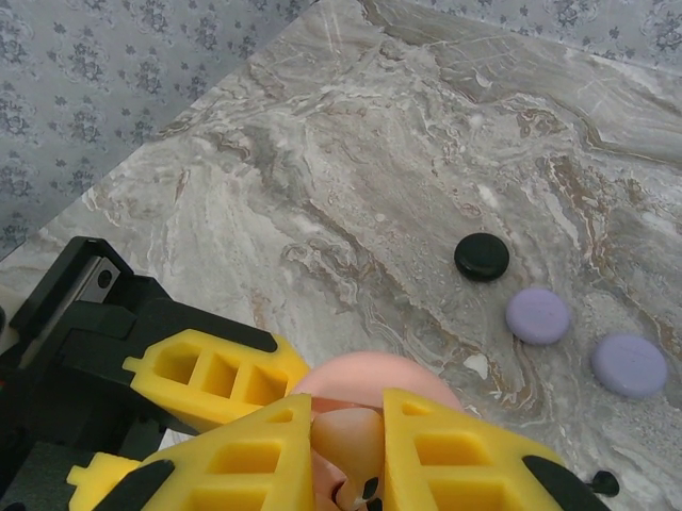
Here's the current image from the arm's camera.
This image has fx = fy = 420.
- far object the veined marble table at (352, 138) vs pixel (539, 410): The veined marble table at (352, 138).
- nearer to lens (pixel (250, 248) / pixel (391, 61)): Pixel (250, 248).
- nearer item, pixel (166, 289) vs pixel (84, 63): Pixel (166, 289).
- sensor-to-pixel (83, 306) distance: 11.9 cm.
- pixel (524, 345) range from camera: 35.4 cm.
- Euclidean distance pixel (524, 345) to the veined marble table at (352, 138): 30.6 cm.
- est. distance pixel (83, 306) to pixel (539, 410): 32.9 cm.
